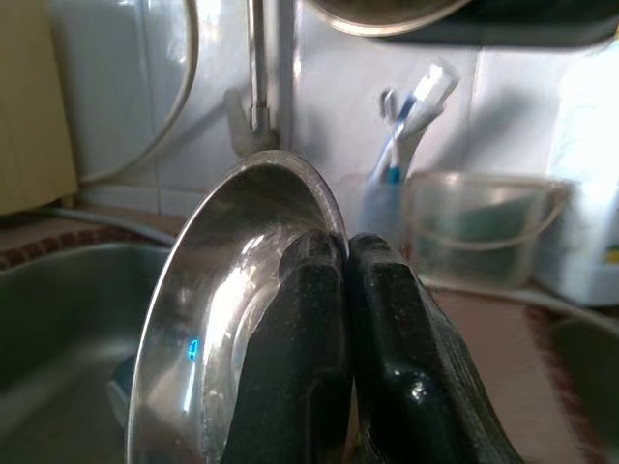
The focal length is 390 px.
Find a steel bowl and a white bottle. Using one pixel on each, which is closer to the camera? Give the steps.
Steel bowl: pixel (218, 284), depth ≈ 20.6 cm
White bottle: pixel (576, 266), depth ≈ 30.5 cm
Comparison: 20.6 < 30.5
Closer: steel bowl
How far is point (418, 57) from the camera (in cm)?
38.4
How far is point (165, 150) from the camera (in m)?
0.50
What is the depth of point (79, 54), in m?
0.50
